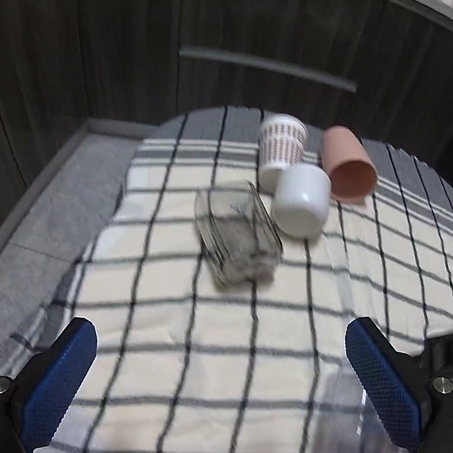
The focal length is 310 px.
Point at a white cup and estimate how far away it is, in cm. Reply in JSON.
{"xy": [301, 201], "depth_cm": 33.0}
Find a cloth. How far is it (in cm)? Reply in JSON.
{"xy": [186, 437], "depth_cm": 21.9}
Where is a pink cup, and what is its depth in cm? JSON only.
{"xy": [357, 185], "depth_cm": 41.3}
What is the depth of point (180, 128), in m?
0.49
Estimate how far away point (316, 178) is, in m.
0.35
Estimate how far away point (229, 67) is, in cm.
93.2
